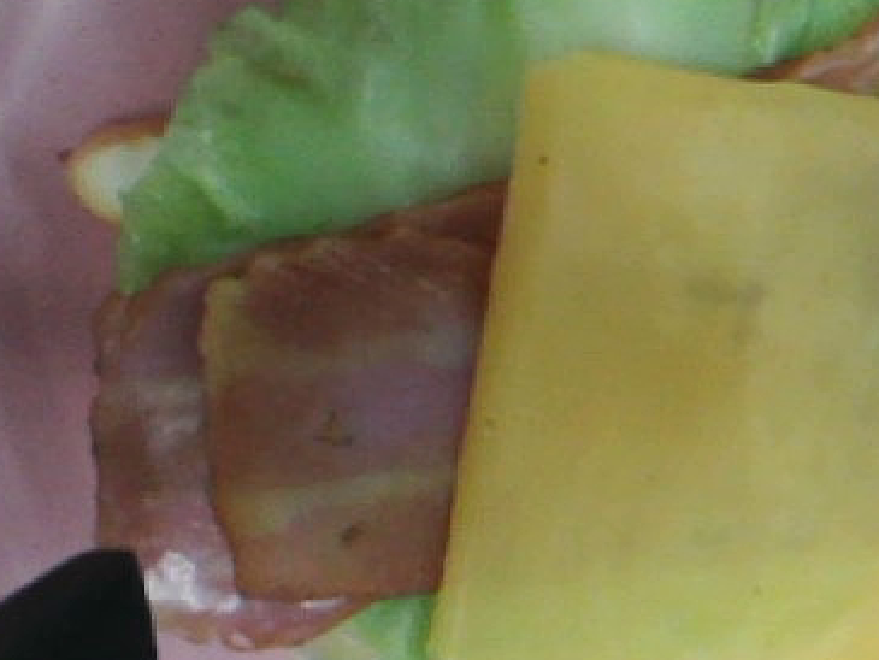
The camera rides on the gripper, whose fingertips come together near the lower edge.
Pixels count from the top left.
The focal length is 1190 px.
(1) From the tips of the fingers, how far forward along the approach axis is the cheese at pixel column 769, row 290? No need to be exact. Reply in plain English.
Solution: Something like 40 millimeters.
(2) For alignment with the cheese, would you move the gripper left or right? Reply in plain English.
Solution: My answer: right.
